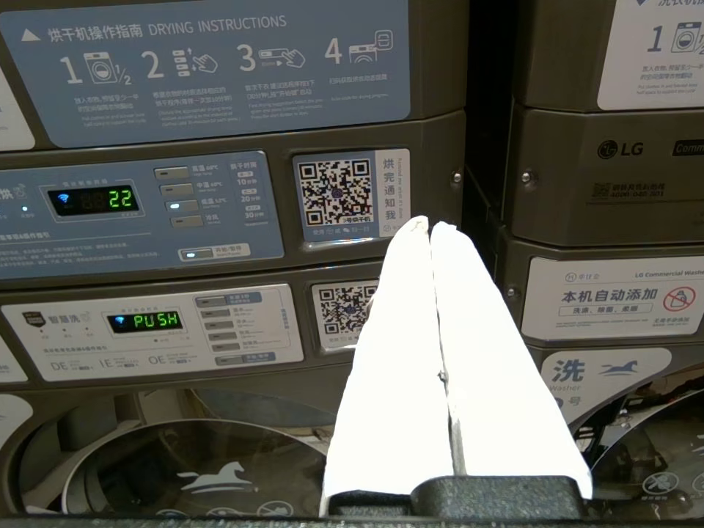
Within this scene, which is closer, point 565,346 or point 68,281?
point 68,281

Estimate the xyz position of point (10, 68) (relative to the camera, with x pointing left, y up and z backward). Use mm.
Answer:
(246, 141, -372)

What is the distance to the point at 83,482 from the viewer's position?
2.244 feet

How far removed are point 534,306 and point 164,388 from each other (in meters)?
0.418

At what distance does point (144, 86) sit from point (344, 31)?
15.5 cm

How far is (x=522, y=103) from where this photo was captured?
1.364 feet

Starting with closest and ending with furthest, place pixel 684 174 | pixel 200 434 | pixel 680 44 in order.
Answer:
pixel 680 44 → pixel 684 174 → pixel 200 434

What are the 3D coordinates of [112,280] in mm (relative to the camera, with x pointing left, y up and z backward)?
(224, -16, -476)

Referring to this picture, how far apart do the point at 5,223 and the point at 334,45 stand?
32.6cm

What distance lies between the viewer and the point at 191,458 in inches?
26.17

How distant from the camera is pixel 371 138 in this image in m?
0.405

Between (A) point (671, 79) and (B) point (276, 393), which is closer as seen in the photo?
(A) point (671, 79)

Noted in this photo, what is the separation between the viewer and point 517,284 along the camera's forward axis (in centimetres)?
50.8

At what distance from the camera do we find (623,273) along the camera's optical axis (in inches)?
18.63

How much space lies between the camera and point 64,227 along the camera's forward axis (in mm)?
444

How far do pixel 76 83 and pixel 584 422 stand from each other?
0.647m

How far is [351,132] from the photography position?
1.317ft

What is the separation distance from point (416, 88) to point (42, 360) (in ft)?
1.567

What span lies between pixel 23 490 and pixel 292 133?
0.643m

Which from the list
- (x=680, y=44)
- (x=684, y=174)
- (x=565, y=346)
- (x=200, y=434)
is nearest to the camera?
(x=680, y=44)

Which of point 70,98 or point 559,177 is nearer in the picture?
point 70,98

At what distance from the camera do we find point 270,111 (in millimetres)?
388

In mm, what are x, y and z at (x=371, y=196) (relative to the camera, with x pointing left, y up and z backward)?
(-19, 60, -434)
